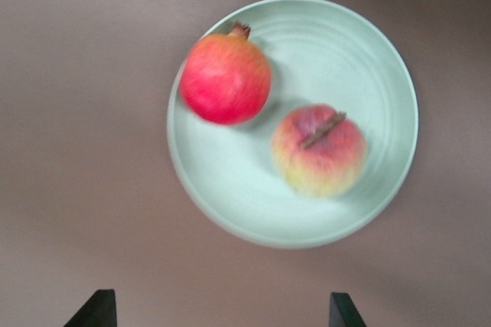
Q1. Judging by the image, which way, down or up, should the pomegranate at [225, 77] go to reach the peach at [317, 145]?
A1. Down.

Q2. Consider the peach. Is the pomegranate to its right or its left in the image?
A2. Left.

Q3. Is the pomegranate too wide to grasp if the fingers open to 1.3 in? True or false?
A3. True.

